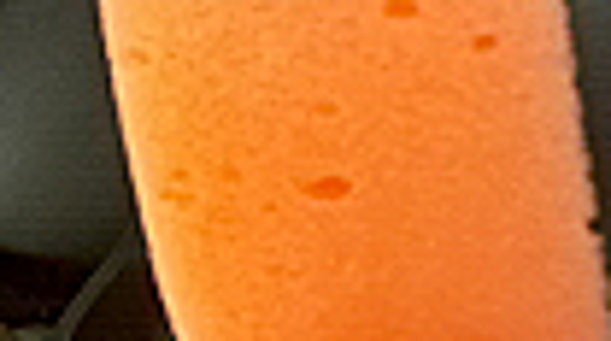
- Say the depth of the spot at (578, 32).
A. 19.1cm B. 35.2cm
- A
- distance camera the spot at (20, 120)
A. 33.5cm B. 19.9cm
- A
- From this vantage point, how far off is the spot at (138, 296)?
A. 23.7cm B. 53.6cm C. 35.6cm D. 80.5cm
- A
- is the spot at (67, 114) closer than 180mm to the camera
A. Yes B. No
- B
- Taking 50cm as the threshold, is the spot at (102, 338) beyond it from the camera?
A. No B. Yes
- A
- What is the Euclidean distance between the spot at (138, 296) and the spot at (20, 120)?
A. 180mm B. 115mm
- A
